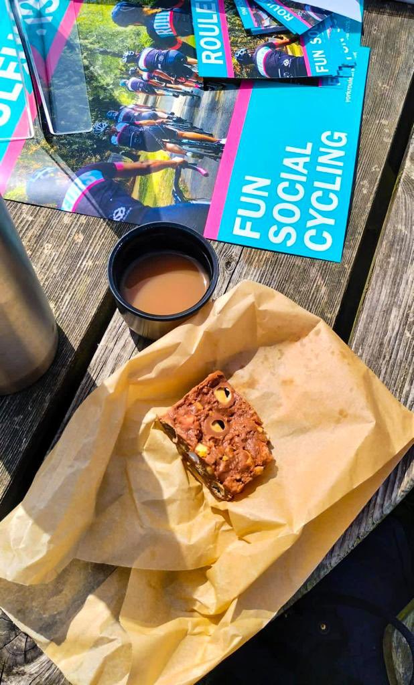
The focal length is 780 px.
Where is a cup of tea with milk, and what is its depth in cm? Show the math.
Pixel: (161, 277)
Endpoints: (129, 327), (191, 230)
Size in the image = √((191 − 129)² + (327 − 230)²) = 115 px
Actual size ≈ 7.6 cm
Depth = focal length × actual size / size in the image = 780 × 7.6 / 115 = 51.5 cm
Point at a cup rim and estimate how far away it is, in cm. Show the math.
Pixel: (175, 228)
Endpoints: (108, 265), (218, 276)
Size in the image = √((218 − 108)² + (276 − 265)²) = 111 px
Actual size ≈ 7.0 cm
Depth = focal length × actual size / size in the image = 780 × 7.0 / 111 = 49.2 cm
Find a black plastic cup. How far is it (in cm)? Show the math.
Pixel: (158, 245)
Endpoints: (135, 331), (179, 224)
Size in the image = √((179 − 135)² + (331 − 224)²) = 116 px
Actual size ≈ 7.5 cm
Depth = focal length × actual size / size in the image = 780 × 7.5 / 116 = 50.4 cm
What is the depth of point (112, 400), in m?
0.48
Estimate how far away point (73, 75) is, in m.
0.60
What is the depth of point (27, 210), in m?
0.56
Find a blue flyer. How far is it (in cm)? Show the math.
Pixel: (291, 166)
Endpoints: (256, 247), (362, 47)
Size in the image = √((362 − 256)² + (247 − 47)²) = 226 px
Actual size ≈ 16.5 cm
Depth = focal length × actual size / size in the image = 780 × 16.5 / 226 = 56.9 cm
